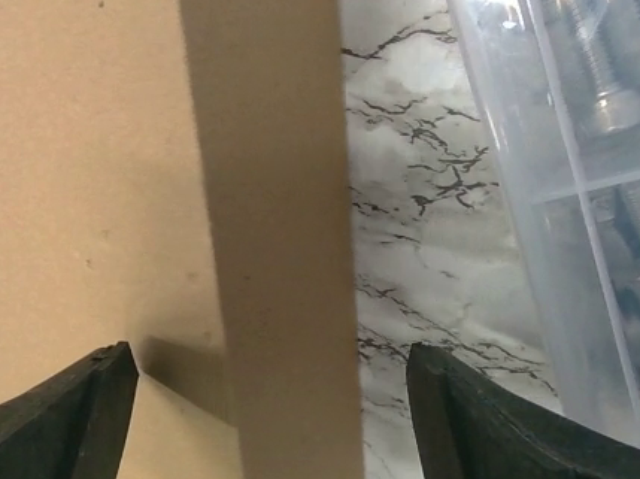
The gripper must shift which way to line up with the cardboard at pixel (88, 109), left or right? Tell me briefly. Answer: Hmm, left.
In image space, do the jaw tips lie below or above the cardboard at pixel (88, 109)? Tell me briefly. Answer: In the photo, the jaw tips are below the cardboard at pixel (88, 109).
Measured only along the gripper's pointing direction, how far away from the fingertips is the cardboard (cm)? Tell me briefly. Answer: The cardboard is 3.5 cm ahead.
